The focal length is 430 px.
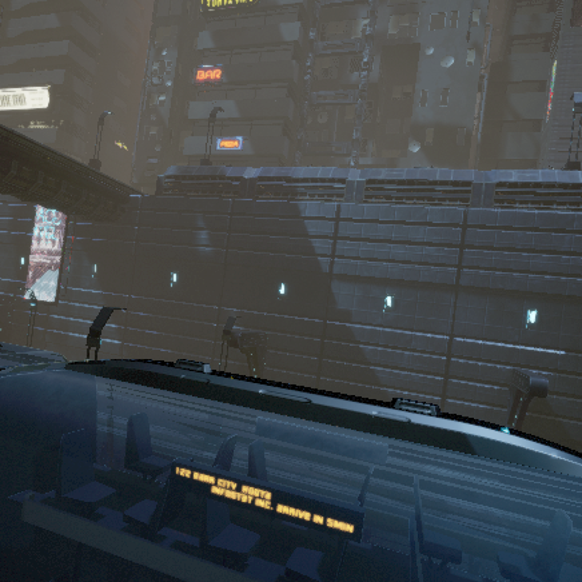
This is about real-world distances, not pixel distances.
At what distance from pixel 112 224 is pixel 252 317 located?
11.1m

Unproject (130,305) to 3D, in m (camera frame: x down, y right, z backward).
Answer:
(0.87, -9.53, -25.14)

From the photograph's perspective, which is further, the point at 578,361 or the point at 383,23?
the point at 383,23

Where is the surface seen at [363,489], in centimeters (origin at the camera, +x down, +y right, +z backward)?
(239, 87, -506)

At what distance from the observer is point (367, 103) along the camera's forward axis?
120 ft

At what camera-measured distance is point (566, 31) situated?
2954 centimetres

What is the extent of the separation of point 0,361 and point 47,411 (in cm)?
2634

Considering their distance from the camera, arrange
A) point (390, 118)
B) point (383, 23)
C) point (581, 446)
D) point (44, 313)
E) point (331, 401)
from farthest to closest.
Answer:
1. point (390, 118)
2. point (383, 23)
3. point (44, 313)
4. point (581, 446)
5. point (331, 401)

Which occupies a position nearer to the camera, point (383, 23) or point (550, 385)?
point (550, 385)

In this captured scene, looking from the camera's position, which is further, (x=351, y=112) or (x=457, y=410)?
(x=351, y=112)

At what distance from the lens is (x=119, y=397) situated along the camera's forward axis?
2447 centimetres

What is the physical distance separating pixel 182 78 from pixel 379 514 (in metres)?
42.8

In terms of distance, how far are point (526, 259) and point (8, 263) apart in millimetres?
30970

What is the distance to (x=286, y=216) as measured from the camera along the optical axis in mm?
22684

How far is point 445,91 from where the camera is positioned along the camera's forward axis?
3325 centimetres

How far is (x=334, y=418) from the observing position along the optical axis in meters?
4.57

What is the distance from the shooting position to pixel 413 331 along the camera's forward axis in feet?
67.3

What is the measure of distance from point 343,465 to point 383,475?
169 centimetres

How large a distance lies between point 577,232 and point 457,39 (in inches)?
867

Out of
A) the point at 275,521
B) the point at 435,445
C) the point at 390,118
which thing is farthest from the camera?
the point at 390,118

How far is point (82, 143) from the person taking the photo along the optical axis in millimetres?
46689

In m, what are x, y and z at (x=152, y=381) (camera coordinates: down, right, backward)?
(1.14, -1.74, -5.30)

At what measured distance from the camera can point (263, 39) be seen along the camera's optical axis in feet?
114
